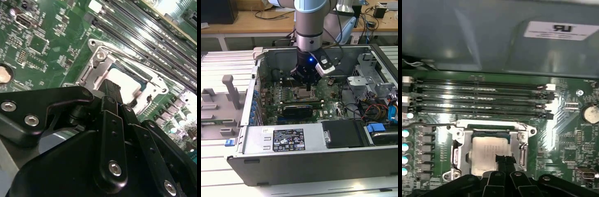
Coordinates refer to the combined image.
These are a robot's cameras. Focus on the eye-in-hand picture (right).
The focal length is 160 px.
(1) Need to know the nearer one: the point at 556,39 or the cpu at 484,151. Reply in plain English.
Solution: Between the point at 556,39 and the cpu at 484,151, the one closer to the camera is the point at 556,39.
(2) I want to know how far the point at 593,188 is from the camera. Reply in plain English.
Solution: The point at 593,188 is at a depth of 19.0 cm.
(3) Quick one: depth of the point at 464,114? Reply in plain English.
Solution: The range from the camera to the point at 464,114 is 18.1 cm.
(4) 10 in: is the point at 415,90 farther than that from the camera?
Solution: no
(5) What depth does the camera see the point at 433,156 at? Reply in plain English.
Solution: From where the picture was taken, the point at 433,156 is about 17.9 cm away.
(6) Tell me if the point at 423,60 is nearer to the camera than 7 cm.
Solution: no
